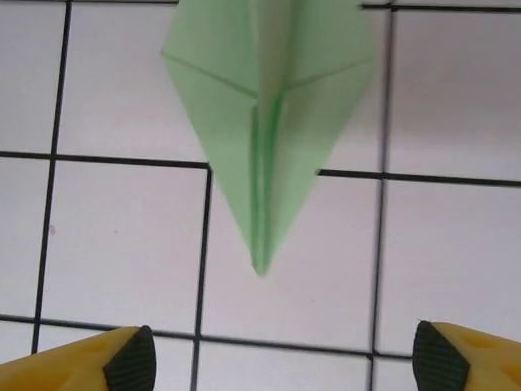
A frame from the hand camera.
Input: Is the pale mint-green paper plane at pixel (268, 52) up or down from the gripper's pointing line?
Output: Up.
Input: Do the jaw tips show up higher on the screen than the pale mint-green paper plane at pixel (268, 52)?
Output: Nope.
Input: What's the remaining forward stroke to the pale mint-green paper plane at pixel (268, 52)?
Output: 18.1 centimeters.
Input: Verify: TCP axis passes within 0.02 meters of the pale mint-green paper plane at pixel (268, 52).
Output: Nope
